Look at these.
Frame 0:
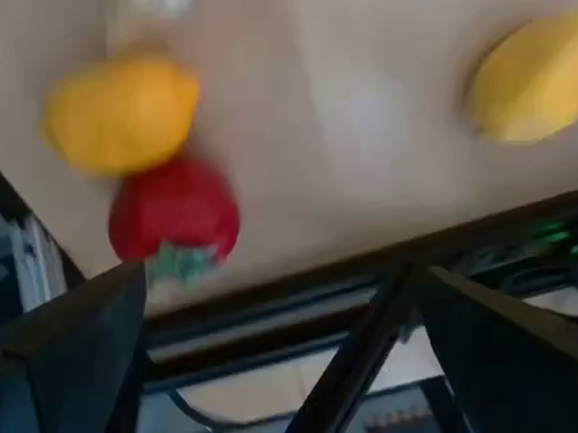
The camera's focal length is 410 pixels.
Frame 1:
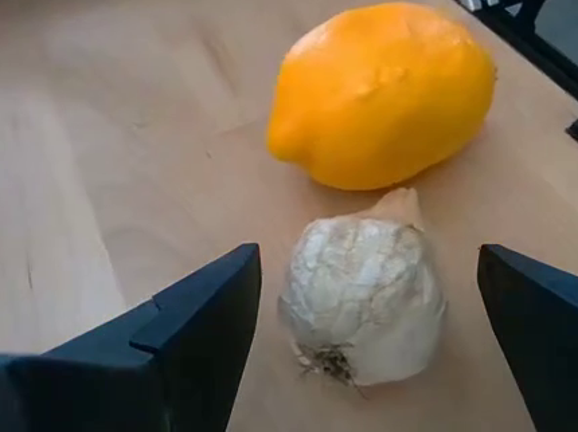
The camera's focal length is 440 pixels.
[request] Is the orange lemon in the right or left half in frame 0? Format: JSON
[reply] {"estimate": "left"}
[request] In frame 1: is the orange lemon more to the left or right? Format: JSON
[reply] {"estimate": "right"}
